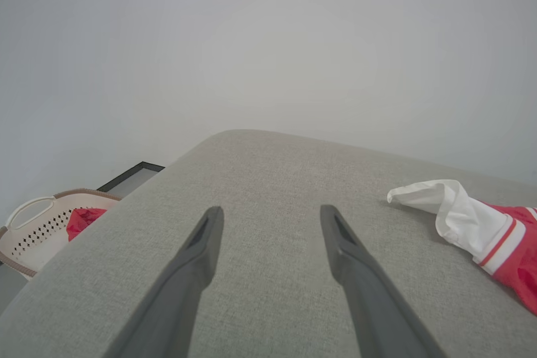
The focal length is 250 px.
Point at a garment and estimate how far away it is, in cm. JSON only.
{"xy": [535, 256], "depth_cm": 21.1}
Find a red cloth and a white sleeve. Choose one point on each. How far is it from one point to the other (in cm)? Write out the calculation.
Red cloth: at (82, 215), depth ≈ 56.0 cm
White sleeve: at (469, 223), depth ≈ 23.9 cm
Difference across the image ≈ 64.0 cm
Depth difference = 56.0 - 23.9 = 32.1 cm
Distance = sqrt(difference across the image^2 + depth difference^2) = sqrt(64.0^2 + 32.1^2) = 71.6 cm
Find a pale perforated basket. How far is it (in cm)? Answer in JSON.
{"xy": [27, 244], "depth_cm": 53.0}
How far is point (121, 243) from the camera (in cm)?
25.0
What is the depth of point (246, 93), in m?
0.746
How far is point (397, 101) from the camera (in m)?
0.629
